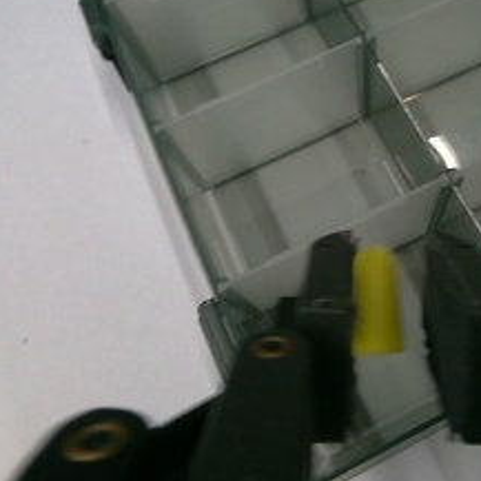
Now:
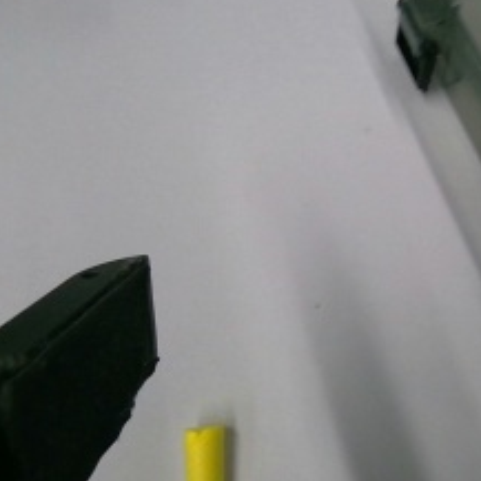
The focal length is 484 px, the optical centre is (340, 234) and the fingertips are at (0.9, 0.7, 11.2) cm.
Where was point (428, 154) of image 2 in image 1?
[144, 161]
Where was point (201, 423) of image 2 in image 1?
out of view
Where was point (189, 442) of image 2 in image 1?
out of view
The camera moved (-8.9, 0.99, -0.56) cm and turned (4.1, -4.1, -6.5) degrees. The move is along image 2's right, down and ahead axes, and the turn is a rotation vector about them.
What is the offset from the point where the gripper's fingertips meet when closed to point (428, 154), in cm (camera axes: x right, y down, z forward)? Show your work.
Match in image 1: (144, 161)
Lens distortion: small
Without the rotation = (144, 161) rotated by (-4.1, 4.1, 6.5) degrees = (192, 178)
Disparity in x = 192 - 428 = -236 px
Pixels from centre = 192 - 340 = -148 px
Depth = (focal length * move right - pixels from centre * move ahead) / disparity = (484 * (-8.9) - (-148) * (-0.56)) / (-236) = (-4307.6 - 82.88) / (-236) = -4390.48 / (-236) = 18.6 cm
Right of the camera = (x - centre x) * depth / focal length = (428 - 340) * 18.6 / 484 = 3.4 cm
Down from the camera = (y - centre y) * depth / focal length = (154 - 234) * 18.6 / 484 = -3.1 cm
Offset = (right, down, depth) - fingertips = (3.4, -3.1, 18.6) - (0.9, 0.7, 11.2) = (2.5, -3.8, 7.4) cm
Between the fingers? no
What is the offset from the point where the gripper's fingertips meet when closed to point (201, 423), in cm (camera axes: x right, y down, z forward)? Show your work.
Match in image 1: out of view, so can't triangulate
Depth by eye: about 15.8 cm
Right of the camera = (x - centre x) * depth / focal length = (201 - 340) * 15.8 / 484 = -4.5 cm
Down from the camera = (y - centre y) * depth / focal length = (423 - 234) * 15.8 / 484 = 6.2 cm
Offset = (right, down, depth) - fingertips = (-4.5, 6.2, 15.8) - (0.9, 0.7, 11.2) = (-5.4, 5.5, 4.6) cm
Between the fingers? no
